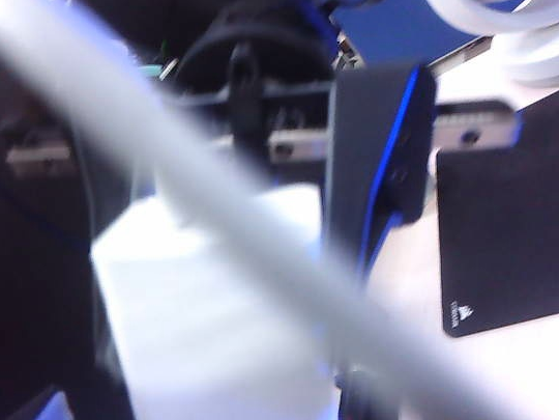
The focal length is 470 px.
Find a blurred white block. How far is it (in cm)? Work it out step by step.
Position in the image: (217, 319)
Endpoints: (120, 358), (285, 314)
Apparent span = sqrt((285 - 120)^2 + (358 - 314)^2) = 171 px
Real span: about 3.3 cm
Distance from the camera = focal length * real span / apparent span = 470 * 3.3 / 171 = 9.1 cm
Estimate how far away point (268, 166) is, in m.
0.156
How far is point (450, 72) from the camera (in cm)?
84.4
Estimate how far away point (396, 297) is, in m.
0.566
